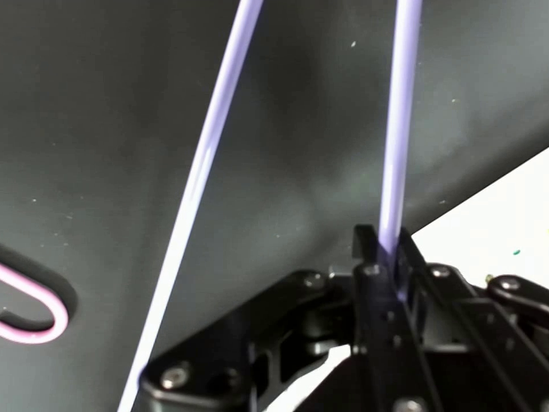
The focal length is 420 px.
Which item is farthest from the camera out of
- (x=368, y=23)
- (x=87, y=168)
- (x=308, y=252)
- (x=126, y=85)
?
(x=308, y=252)

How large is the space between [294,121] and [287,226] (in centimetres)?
6.3

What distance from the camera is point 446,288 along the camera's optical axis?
0.377ft

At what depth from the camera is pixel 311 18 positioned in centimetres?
17.8

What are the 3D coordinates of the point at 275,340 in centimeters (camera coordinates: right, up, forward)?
(0.0, -3.3, 10.1)

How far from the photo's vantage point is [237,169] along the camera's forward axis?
0.218 m

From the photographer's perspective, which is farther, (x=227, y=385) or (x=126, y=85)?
(x=126, y=85)

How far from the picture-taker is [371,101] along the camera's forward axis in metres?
0.196

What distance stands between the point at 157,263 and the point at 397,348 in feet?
0.636

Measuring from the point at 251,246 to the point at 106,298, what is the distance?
101mm

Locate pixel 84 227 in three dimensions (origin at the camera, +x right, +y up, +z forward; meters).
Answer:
(-0.104, -0.012, 0.242)

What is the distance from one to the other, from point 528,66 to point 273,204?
14.0cm

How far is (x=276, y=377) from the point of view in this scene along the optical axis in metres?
0.107

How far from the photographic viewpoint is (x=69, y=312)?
0.278 meters

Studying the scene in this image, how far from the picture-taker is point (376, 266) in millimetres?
127

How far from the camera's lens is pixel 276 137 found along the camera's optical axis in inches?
8.19

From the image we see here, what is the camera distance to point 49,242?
0.816ft

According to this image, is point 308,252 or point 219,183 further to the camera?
point 308,252

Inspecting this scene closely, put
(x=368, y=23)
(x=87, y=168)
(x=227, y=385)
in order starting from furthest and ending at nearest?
1. (x=87, y=168)
2. (x=368, y=23)
3. (x=227, y=385)

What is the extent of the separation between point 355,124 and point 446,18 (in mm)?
59

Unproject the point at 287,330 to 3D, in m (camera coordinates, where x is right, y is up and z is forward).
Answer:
(0.003, -0.031, 0.106)

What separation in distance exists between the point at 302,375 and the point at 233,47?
0.445 ft
